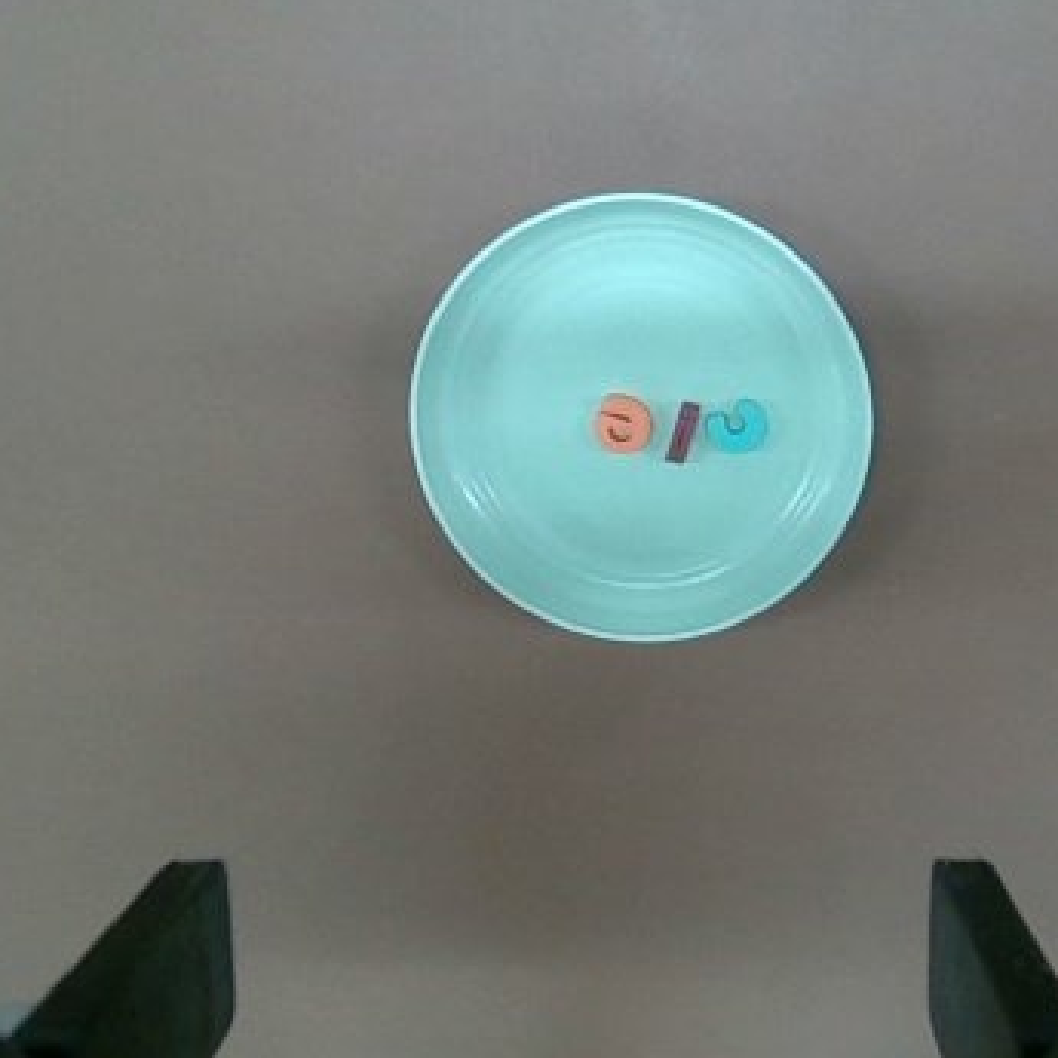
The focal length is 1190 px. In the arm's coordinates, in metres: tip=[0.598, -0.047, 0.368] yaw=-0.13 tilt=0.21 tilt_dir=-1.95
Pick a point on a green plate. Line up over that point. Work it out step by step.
Green plate: at (660, 299)
Spot straight below the gripper: (678, 338)
Error right in the image ~ -0.008 m
Error up in the image ~ 0.017 m
Image right, in the arm's axes = (cos(yaw), sin(yaw)) = (cos(-0.13), sin(-0.13)) = (0.992, -0.130)
Image up, in the arm's axes = (-sin(yaw), cos(yaw)) = (0.130, 0.992)
Move = error right * image right + error up * image up = -0.008 * (0.992, -0.130) + 0.017 * (0.130, 0.992) = (-0.006, 0.018) m
New position = tip + move = (0.598, -0.047) + (-0.006, 0.018) = (0.592, -0.029) m
Length of the move = sqrt((-0.006)**2 + 0.018**2) = 0.019 m
Lined up already (within 0.02 m)? 0.019 < 0.02, so yes
